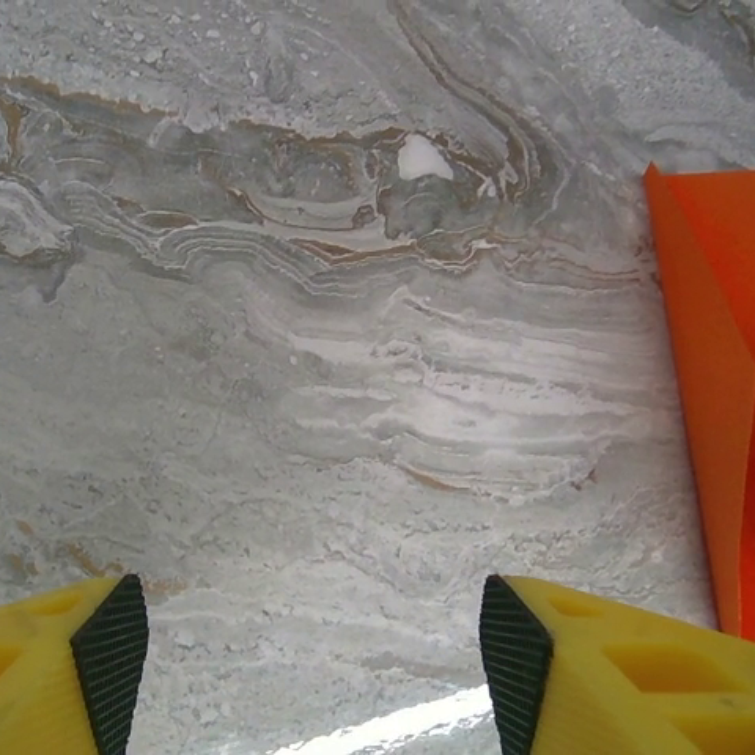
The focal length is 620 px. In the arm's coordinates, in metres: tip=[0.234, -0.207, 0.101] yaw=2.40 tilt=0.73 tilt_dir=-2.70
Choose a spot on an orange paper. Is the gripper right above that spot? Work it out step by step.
Orange paper: at (725, 227)
Where the gripper would land: (216, 568)
Gap right in the image ≈ 0.193 m
Gap up in the image ≈ 0.122 m
Image right, in the arm's axes = (cos(yaw), sin(yaw)) = (cos(2.40), sin(2.40)) = (-0.737, 0.675)
Image up, in the arm's axes = (-sin(yaw), cos(yaw)) = (-0.675, -0.737)
Move = gap right · image right + gap up · image up = 0.193 · (-0.737, 0.675) + 0.122 · (-0.675, -0.737) = (-0.225, 0.040) m
Goal = tip + move = (0.234, -0.207) + (-0.225, 0.040) = (0.009, -0.167) m
Length of the move = √((-0.225)² + 0.040²) = 0.229 m
Lined up (within 0.02 m)? 0.229 ≥ 0.02, so no
